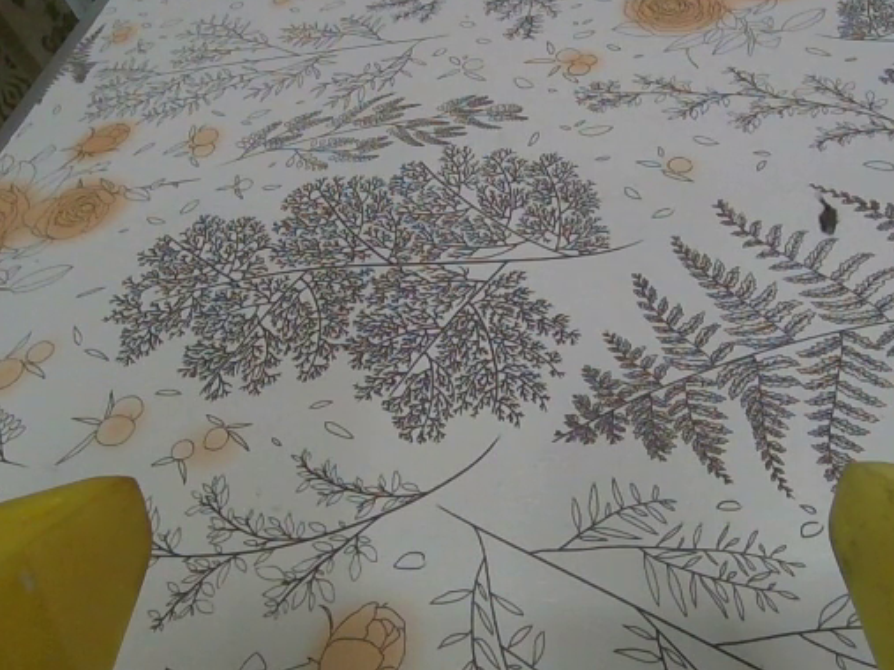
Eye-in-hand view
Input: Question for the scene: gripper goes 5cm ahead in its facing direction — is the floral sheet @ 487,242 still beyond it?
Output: yep
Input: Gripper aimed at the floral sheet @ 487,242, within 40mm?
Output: yep
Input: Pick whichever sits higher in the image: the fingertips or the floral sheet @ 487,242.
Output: the floral sheet @ 487,242
